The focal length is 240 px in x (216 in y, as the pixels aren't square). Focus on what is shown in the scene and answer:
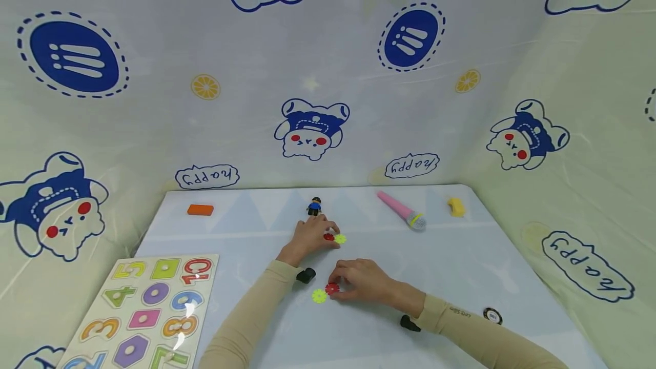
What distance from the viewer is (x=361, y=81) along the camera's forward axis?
0.572 metres

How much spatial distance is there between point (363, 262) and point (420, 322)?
0.506ft

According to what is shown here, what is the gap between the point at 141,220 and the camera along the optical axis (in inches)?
25.21

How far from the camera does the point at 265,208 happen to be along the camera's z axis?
70.9 centimetres

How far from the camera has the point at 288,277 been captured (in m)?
0.479

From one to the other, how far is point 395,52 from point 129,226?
2.594 ft

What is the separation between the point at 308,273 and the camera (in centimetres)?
54.2

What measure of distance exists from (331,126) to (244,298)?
484 mm

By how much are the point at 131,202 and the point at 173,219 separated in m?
0.104

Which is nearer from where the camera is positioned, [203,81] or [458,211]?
[203,81]

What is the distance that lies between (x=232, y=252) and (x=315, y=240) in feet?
0.710

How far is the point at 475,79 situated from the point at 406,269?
0.551 metres

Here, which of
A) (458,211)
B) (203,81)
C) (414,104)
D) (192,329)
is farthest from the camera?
(458,211)

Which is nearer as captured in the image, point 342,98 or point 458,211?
point 342,98

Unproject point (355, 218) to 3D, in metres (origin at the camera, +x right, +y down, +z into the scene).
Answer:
(0.076, 0.114, 0.702)

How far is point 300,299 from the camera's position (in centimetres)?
52.7

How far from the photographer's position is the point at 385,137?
693mm

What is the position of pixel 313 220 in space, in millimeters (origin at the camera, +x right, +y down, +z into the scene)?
(-43, 106, 620)

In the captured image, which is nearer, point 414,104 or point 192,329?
point 192,329

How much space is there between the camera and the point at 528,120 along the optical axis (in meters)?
0.631

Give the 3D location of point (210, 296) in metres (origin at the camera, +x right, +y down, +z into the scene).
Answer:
(-0.256, 0.270, 0.517)

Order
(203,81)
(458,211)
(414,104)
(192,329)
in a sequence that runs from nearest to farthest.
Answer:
1. (192,329)
2. (203,81)
3. (414,104)
4. (458,211)

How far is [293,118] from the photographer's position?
0.617 metres
